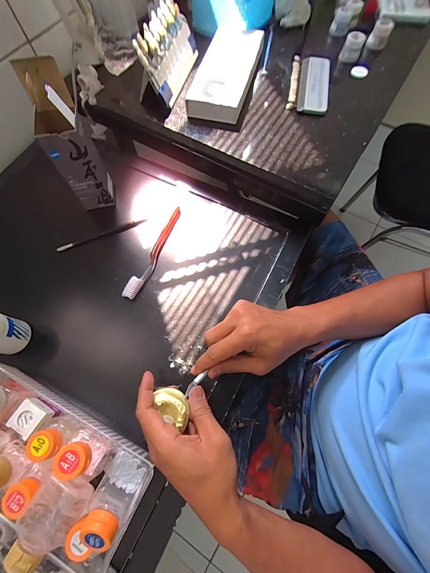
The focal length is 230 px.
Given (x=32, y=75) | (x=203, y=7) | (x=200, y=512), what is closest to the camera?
(x=200, y=512)

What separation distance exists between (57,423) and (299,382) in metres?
0.390

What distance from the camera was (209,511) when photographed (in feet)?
0.709

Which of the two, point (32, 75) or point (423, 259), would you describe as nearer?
point (32, 75)

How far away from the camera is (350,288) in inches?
19.95

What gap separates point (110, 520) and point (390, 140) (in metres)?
1.134

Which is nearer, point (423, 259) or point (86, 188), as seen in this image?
point (86, 188)

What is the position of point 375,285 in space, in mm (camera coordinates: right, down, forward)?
(247, 4, 372)

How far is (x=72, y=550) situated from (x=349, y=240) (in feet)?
2.213

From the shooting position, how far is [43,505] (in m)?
0.200

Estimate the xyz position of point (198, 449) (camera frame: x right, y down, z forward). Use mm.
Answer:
(-18, 178, 238)

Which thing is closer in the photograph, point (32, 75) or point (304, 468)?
point (32, 75)

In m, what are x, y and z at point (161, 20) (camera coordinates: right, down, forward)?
(-0.087, -0.419, 0.406)

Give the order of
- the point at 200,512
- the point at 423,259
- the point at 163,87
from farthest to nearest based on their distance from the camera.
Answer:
the point at 423,259
the point at 163,87
the point at 200,512

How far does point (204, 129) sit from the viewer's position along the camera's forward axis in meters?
0.415

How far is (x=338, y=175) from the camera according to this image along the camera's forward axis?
377 millimetres

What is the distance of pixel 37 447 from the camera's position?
0.751 feet

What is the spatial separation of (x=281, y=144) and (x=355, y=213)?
101.8cm

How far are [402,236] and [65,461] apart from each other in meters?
1.011

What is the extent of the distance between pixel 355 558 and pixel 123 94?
0.882 m

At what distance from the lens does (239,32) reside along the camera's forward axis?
1.624 feet

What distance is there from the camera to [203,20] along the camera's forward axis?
1.665ft

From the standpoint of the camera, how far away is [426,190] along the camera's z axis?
833mm
